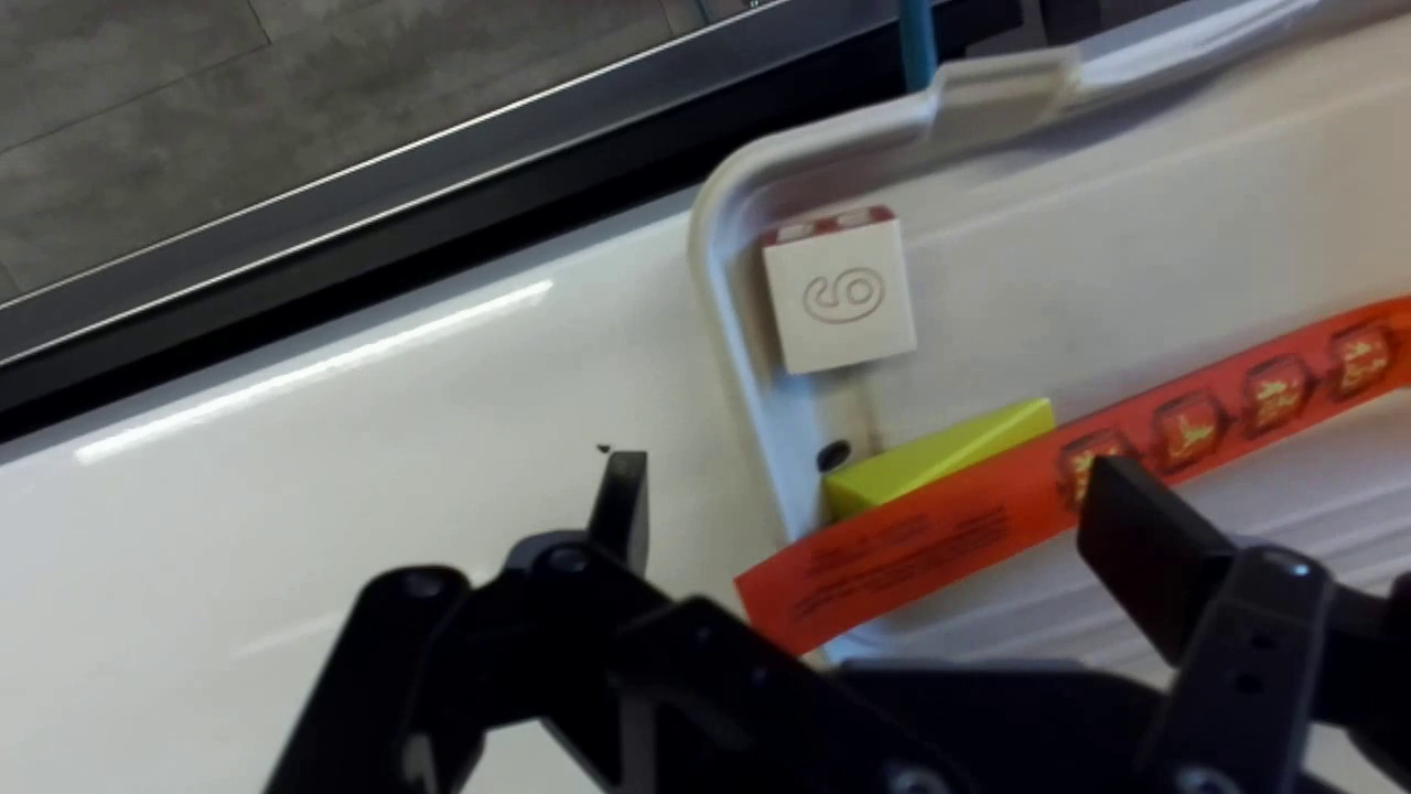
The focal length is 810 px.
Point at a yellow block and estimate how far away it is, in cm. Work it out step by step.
Location: (937, 464)
Edge pixels: (823, 499), (1053, 415)
Span in the image = sqrt((1053 - 823)^2 + (499 - 415)^2) = 245 px
Actual span ≈ 6.6 cm
Depth = focal length * actual span / span in the image = 810 * 6.6 / 245 = 21.8 cm
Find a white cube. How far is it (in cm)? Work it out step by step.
Location: (840, 299)
Edge pixels: (771, 304), (906, 276)
Span in the image = sqrt((906 - 771)^2 + (304 - 276)^2) = 138 px
Actual span ≈ 3.2 cm
Depth = focal length * actual span / span in the image = 810 * 3.2 / 138 = 18.8 cm
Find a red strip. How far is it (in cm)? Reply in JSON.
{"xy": [1015, 510], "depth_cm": 20.7}
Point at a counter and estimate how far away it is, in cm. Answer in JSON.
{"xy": [419, 464], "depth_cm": 24.4}
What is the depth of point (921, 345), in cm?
21.6
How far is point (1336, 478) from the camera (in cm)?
22.3
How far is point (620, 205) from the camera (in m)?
0.279
